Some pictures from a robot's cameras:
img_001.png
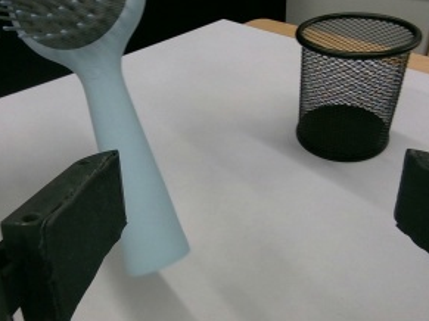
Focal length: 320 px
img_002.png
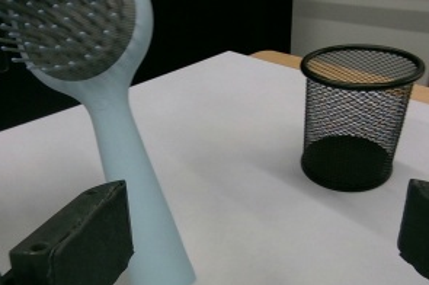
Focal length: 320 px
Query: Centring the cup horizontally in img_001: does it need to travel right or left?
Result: left
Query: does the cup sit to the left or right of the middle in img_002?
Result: right
